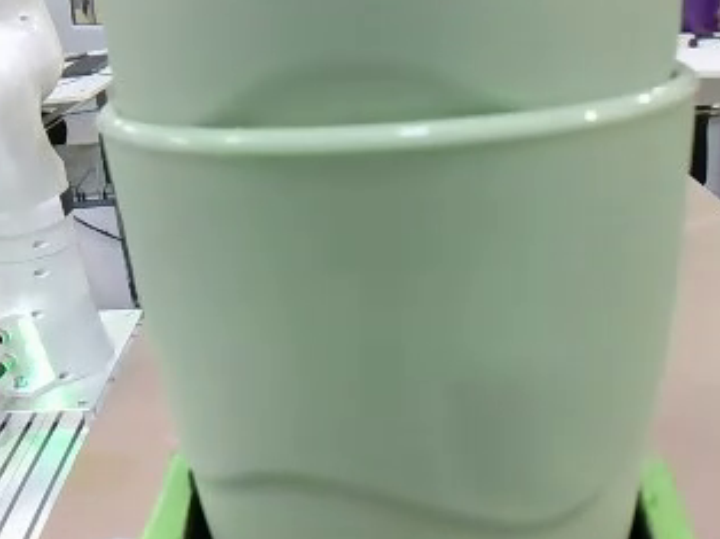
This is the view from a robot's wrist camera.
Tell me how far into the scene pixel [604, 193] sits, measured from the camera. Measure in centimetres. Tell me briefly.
It's 7.3 cm away.
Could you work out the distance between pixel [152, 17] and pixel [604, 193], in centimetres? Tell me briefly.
Somewhere around 4.5 cm.
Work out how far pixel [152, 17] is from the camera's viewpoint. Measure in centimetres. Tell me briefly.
Roughly 7.1 cm.
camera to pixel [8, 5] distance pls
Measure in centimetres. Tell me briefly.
74.3 cm from the camera.
